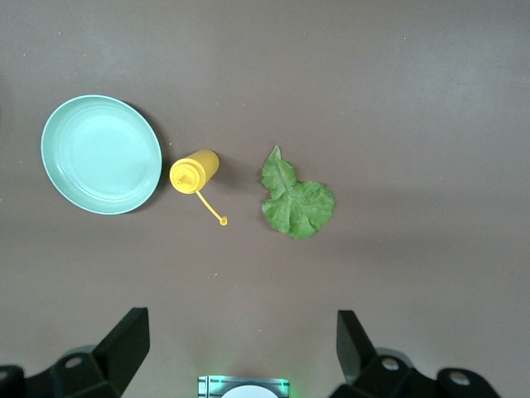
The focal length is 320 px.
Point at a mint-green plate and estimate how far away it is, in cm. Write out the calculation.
Location: (100, 153)
Opposite edges: (56, 109), (147, 200)
Apparent size = sqrt((147 - 56)^2 + (200 - 109)^2) = 129 px
Physical size: about 20.1 cm
Depth = focal length * physical size / apparent size = 320 * 20.1 / 129 = 49.9 cm
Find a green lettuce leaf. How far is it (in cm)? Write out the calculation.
Location: (295, 199)
Opposite edges: (261, 175), (321, 226)
Apparent size = sqrt((321 - 261)^2 + (226 - 175)^2) = 79 px
Physical size: about 14.4 cm
Depth = focal length * physical size / apparent size = 320 * 14.4 / 79 = 58.3 cm
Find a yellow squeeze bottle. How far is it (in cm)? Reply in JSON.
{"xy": [195, 171], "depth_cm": 40.9}
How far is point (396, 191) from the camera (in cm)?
57.0
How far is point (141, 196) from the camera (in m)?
0.551
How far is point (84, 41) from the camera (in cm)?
50.4
